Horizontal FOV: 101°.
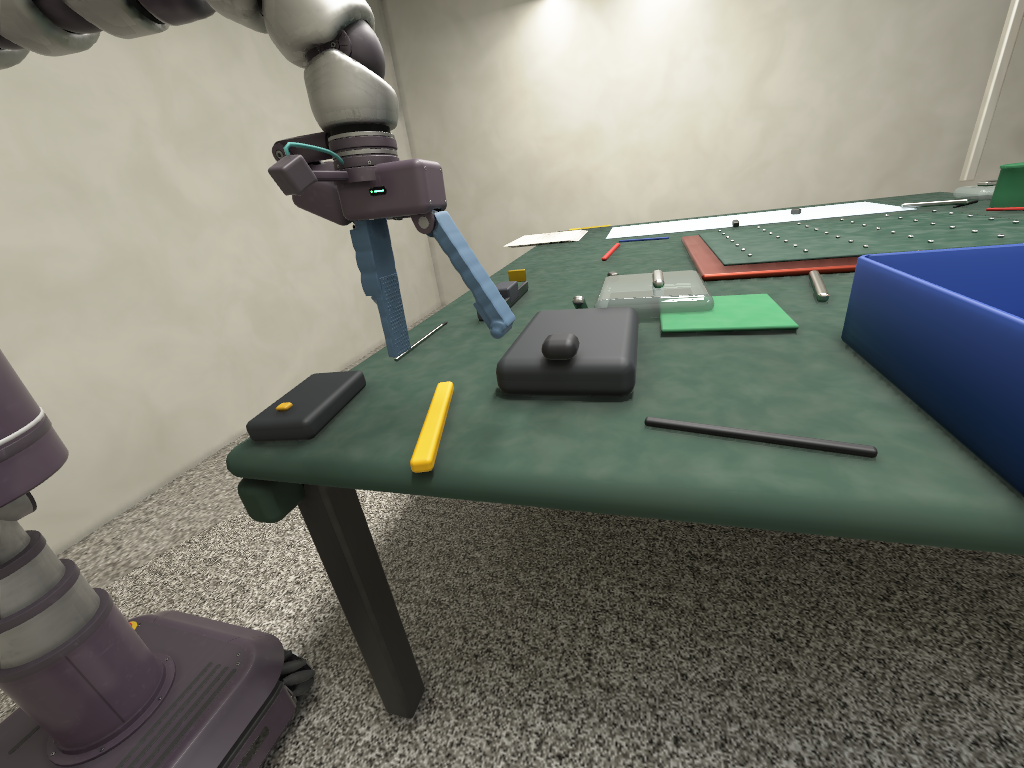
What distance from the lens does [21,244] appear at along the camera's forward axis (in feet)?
4.836

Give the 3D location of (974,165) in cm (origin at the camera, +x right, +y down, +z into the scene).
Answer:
(250.0, -118.1, 226.7)

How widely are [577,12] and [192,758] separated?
431.5 cm

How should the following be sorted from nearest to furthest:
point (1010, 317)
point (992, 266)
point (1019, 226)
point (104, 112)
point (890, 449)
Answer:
point (1010, 317)
point (890, 449)
point (992, 266)
point (1019, 226)
point (104, 112)

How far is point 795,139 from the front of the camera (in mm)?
3101

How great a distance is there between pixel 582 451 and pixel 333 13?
1.513 ft

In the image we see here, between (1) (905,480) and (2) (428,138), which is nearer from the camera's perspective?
(1) (905,480)

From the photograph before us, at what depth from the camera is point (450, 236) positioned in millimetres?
409

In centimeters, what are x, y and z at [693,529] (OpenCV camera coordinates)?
(56.4, 45.2, 130.3)

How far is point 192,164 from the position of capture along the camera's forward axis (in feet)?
6.650

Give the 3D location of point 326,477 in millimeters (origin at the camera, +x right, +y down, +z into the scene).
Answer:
(-236, 119, 535)

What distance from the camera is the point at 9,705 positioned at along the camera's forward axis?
106.4 centimetres

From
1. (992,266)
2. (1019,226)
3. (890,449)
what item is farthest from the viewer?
(1019,226)

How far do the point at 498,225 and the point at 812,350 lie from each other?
12.058 ft

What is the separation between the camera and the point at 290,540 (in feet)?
4.872

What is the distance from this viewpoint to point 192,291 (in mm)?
2031

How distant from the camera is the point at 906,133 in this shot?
9.588ft

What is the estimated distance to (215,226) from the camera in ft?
7.012

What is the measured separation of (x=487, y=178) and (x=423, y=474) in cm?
386.6

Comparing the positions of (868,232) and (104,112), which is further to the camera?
(104,112)

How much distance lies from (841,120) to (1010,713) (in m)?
3.604

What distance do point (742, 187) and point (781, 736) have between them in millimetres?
3600

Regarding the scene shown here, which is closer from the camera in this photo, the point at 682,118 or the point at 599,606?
the point at 599,606
